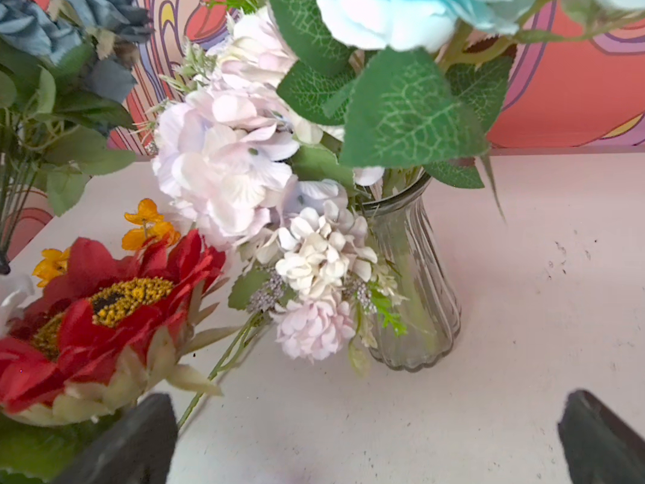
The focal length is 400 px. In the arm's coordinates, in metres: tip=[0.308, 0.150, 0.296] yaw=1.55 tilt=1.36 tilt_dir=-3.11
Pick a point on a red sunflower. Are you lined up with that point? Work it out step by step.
Red sunflower: at (94, 311)
Going straight down, the gripper lands: below the image
Offset right in the image ~ -0.096 m
Offset up in the image ~ 0.041 m
Image right, in the arm's axes = (cos(yaw), sin(yaw)) = (cos(1.55), sin(1.55)) = (0.021, 1.000)
Image up, in the arm's axes = (-sin(yaw), cos(yaw)) = (-1.000, 0.021)
Move = offset right * image right + offset up * image up = -0.096 * (0.021, 1.000) + 0.041 * (-1.000, 0.021) = (-0.043, -0.095) m
New position = tip + move = (0.308, 0.150) + (-0.043, -0.095) = (0.265, 0.055) m
Length of the move = sqrt((-0.043)**2 + (-0.095)**2) = 0.104 m
Lined up (within 0.02 m)? 0.104 >= 0.02, so no
